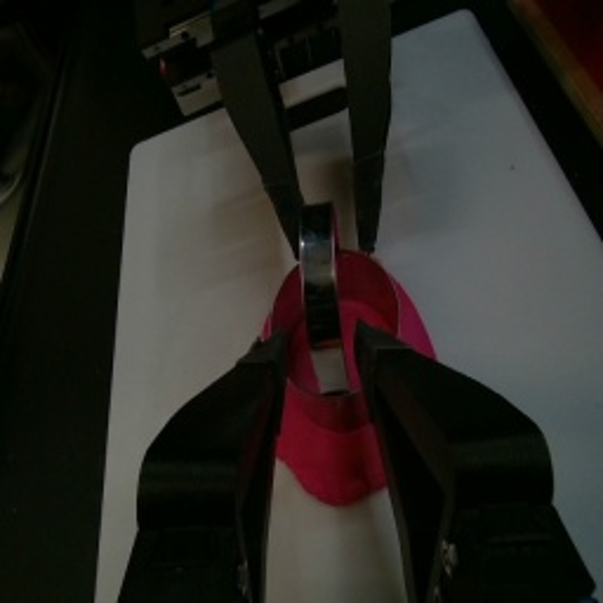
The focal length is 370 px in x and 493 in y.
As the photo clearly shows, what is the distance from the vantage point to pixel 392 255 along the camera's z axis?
0.699ft

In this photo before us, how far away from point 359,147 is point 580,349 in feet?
0.418

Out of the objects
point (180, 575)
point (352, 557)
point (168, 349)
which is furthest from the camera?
point (168, 349)

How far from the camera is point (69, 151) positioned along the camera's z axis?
327mm

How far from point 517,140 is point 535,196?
34 mm

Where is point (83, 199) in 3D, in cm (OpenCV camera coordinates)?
(-17.8, -6.3, 29.9)

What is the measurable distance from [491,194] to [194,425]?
0.200 meters

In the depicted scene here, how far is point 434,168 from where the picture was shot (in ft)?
0.753

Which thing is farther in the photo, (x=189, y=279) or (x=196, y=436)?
(x=189, y=279)

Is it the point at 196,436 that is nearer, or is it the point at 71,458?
the point at 196,436

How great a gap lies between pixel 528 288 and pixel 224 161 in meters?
0.210

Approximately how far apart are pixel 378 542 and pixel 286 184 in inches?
5.19

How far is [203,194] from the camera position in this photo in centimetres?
27.0

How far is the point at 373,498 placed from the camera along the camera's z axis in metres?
0.171

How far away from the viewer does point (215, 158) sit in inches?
11.09

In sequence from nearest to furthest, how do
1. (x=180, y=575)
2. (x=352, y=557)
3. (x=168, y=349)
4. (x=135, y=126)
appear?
(x=180, y=575) < (x=352, y=557) < (x=168, y=349) < (x=135, y=126)

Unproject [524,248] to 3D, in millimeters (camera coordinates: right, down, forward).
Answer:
(120, -22, 197)

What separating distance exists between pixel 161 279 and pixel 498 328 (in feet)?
0.673

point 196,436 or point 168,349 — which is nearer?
point 196,436

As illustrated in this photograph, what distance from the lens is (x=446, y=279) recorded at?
0.659 feet

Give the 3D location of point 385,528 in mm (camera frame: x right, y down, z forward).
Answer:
(38, 77, 166)

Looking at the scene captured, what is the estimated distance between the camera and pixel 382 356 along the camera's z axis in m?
0.111

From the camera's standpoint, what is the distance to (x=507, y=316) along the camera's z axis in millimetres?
186
